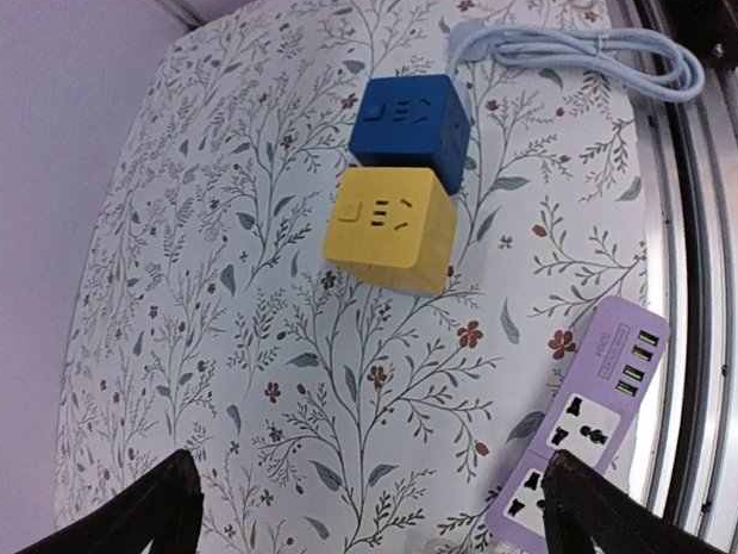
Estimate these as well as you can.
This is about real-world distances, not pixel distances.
Question: What is the Euclidean distance between the spot at (92, 195) and the spot at (195, 354)? Roughly is fine.
Answer: 38 cm

Question: What is the Euclidean distance between the spot at (180, 29) and the spot at (545, 225)? Roughly is fine.
Answer: 76 cm

Question: What is the Euclidean distance between the spot at (205, 404) and the spot at (429, 422)? Roughly is fine.
Answer: 22 cm

